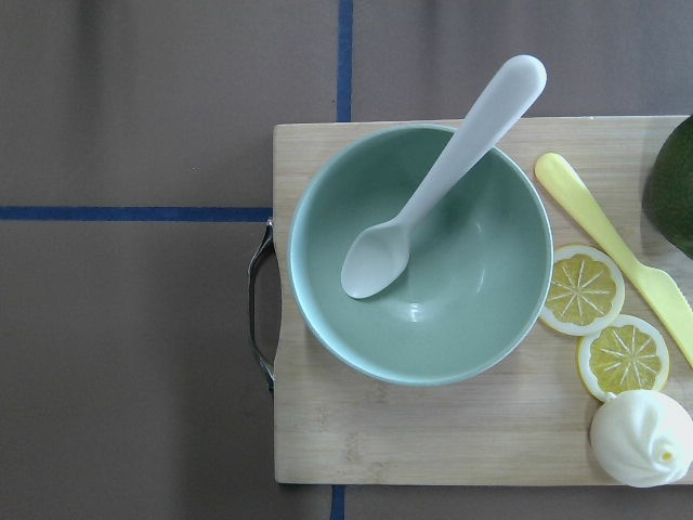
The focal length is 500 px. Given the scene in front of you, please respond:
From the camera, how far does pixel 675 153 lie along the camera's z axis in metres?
0.295

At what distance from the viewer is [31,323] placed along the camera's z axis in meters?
0.355

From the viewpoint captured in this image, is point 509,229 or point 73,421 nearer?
point 509,229

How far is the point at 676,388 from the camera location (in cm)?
32.0

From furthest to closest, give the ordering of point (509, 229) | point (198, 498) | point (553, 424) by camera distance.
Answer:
point (198, 498) → point (553, 424) → point (509, 229)

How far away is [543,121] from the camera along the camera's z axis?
332 millimetres

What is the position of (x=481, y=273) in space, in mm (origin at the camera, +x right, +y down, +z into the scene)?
(79, 9, 295)

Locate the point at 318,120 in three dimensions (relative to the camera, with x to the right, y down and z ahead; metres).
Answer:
(-0.020, -0.097, 0.352)

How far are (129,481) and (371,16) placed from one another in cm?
36.7

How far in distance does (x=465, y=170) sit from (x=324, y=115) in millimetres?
133

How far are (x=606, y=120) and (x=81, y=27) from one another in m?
0.373

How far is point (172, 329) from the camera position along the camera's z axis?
0.351m

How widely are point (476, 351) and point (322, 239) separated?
10.6 centimetres

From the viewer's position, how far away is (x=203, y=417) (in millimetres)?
347

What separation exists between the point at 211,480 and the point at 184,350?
0.091 metres

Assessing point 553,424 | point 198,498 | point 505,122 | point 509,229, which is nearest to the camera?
point 505,122

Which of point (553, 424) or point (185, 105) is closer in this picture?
point (553, 424)

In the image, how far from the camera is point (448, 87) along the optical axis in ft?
1.144

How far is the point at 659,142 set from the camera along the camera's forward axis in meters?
0.328

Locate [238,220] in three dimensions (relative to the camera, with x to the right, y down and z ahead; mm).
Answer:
(-77, -27, 352)

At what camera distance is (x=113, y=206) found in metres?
0.356

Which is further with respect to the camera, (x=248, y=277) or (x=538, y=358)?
(x=248, y=277)

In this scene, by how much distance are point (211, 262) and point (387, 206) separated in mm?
132
